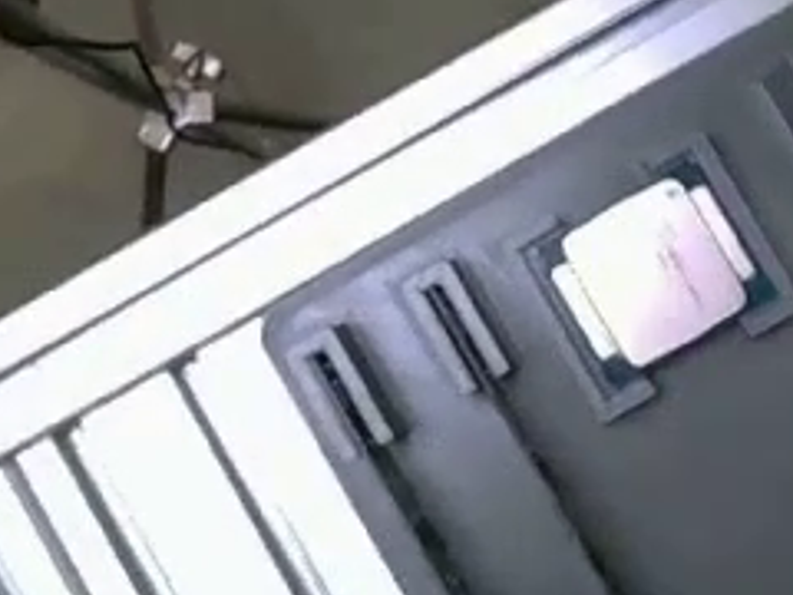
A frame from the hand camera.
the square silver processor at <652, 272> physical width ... 1.9 inches
